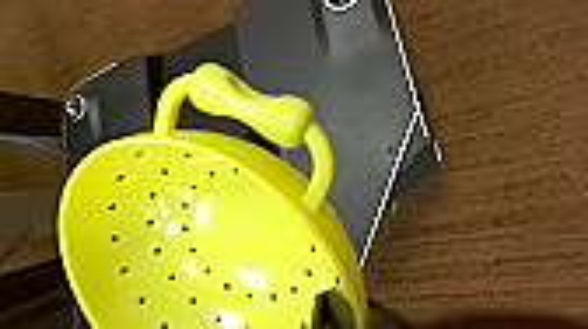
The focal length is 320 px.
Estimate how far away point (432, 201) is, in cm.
64.3
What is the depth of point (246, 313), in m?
0.142
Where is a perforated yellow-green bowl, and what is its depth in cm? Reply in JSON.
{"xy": [204, 246], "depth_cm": 15.1}
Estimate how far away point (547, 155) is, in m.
0.573
